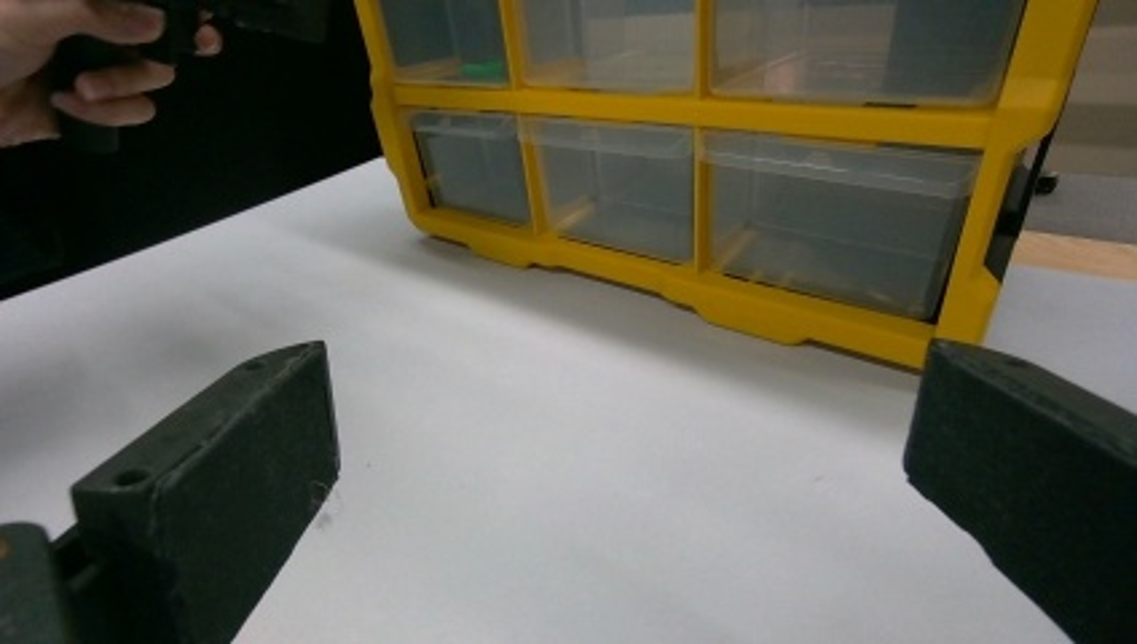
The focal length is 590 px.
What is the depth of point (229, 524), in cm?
6.9
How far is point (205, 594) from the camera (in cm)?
6.5
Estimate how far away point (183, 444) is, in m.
0.065
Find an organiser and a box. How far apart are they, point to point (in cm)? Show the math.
Organiser: at (741, 154), depth ≈ 27.0 cm
Box: at (835, 216), depth ≈ 27.2 cm
Offset in the image plane ≈ 5.3 cm
Depth offset = 27.2 − 27.0 = 0.2 cm
Distance = √(offset in the image plane² + depth offset²) = √(5.3² + 0.2²) = 5.3 cm
